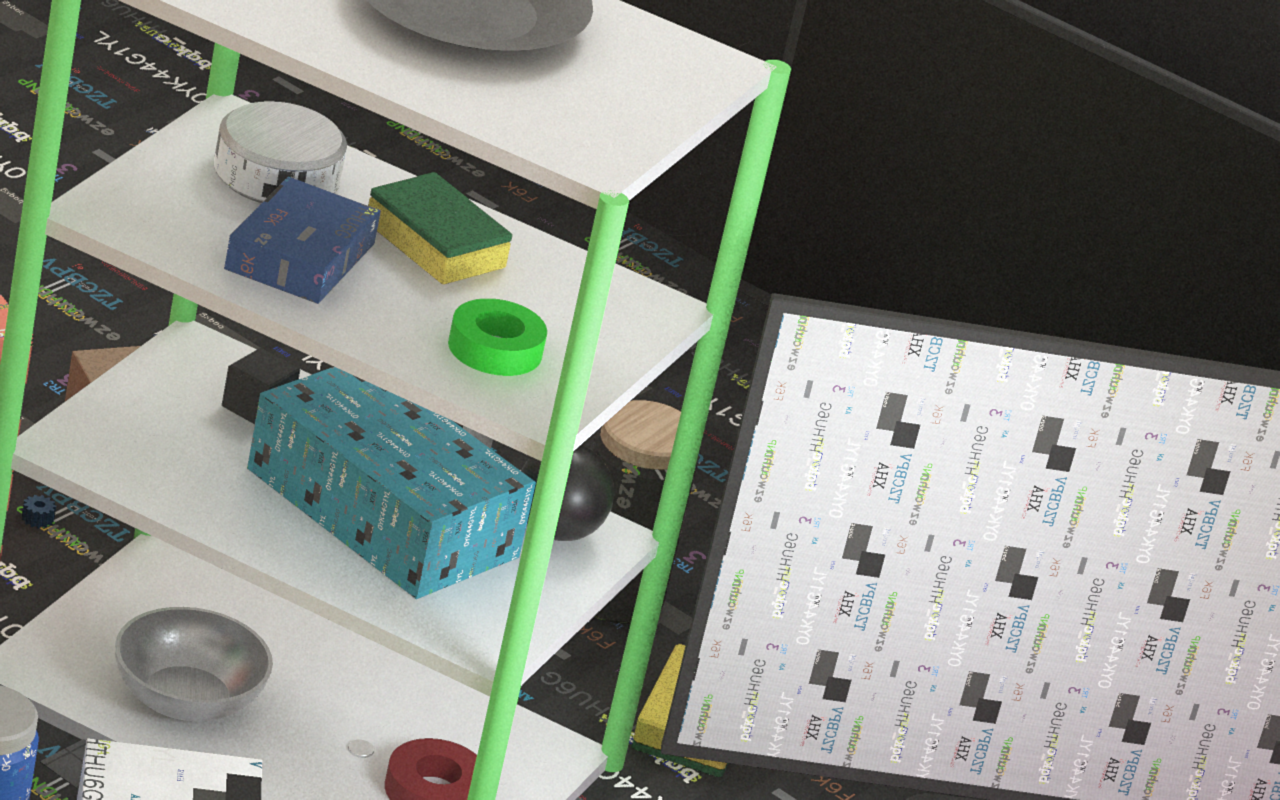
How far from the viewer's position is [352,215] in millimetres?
3009

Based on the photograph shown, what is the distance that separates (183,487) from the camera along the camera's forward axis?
3089mm

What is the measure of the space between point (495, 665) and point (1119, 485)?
0.425 metres

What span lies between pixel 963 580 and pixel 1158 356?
0.209 m

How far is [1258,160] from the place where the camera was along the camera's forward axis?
3312 mm

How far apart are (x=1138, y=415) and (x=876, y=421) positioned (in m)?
0.170

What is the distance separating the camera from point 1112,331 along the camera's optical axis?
3435 millimetres

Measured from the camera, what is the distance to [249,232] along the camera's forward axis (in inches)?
116.79

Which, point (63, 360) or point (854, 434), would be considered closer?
point (854, 434)

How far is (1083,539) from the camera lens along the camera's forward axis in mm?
3060

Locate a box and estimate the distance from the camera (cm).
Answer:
(302, 240), 297.1 cm

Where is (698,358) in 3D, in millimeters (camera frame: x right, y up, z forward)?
(39, 27, 3066)

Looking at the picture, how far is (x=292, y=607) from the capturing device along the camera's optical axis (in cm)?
331.6

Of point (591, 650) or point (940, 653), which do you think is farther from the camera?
point (591, 650)

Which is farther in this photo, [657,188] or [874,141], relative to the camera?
[657,188]

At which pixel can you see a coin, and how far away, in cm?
(361, 748), 319.0 cm

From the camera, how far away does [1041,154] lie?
3413 mm

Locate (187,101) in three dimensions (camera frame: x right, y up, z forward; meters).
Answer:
(-0.381, 0.252, 3.916)

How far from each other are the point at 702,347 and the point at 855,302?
1.681 feet
